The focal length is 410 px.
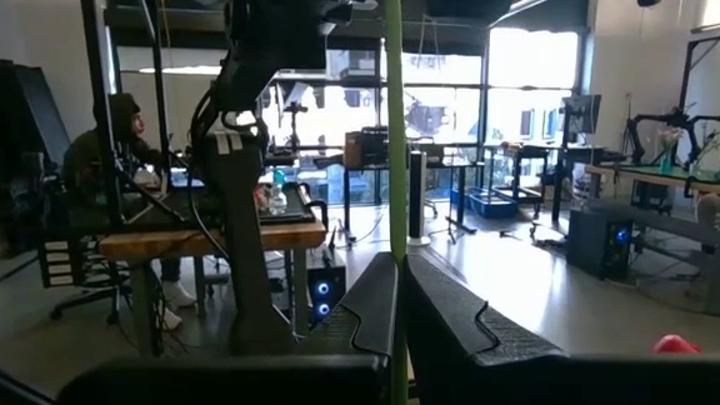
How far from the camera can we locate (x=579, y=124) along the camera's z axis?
371.0 centimetres

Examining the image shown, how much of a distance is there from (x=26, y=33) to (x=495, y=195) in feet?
17.092

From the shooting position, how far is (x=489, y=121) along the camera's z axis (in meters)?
5.187

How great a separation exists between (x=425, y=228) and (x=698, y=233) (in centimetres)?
249.2

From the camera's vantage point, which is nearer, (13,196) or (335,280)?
(13,196)

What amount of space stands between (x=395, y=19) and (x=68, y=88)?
4913mm

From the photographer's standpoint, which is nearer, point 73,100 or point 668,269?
point 668,269

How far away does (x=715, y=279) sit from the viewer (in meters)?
2.575

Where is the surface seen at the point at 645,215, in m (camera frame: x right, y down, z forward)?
(2.142, 0.099, 2.972)

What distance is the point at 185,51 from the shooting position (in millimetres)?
4434

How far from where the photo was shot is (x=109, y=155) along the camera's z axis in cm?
143.4

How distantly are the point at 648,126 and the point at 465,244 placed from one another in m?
1.875

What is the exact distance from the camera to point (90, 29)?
141.4 centimetres

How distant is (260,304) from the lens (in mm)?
491

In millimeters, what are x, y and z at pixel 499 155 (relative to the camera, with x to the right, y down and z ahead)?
(1797, -603, 5192)

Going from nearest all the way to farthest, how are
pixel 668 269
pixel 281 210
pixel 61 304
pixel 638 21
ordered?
pixel 281 210 → pixel 61 304 → pixel 668 269 → pixel 638 21

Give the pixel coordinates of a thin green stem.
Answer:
(395, 171)

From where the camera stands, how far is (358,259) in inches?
142.06
